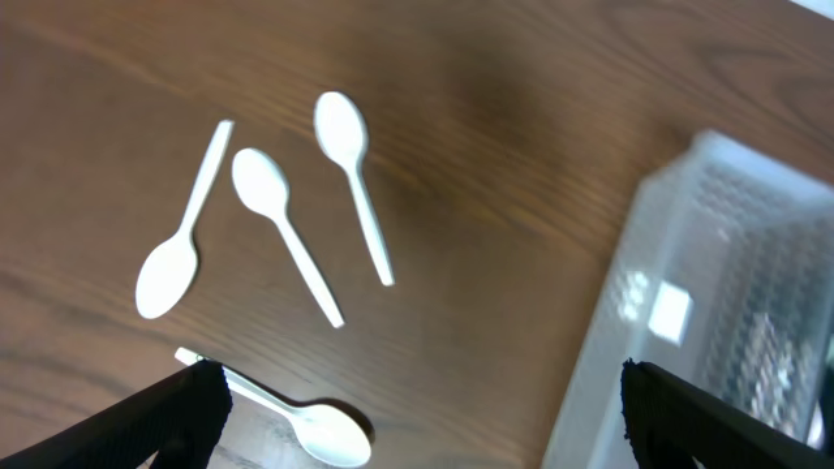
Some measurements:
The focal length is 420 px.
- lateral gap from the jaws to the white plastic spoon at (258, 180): 13.4 centimeters left
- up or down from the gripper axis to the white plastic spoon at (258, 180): down
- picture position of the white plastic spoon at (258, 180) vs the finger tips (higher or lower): higher
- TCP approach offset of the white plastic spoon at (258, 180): 26.4 centimeters
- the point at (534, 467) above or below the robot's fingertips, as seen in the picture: below
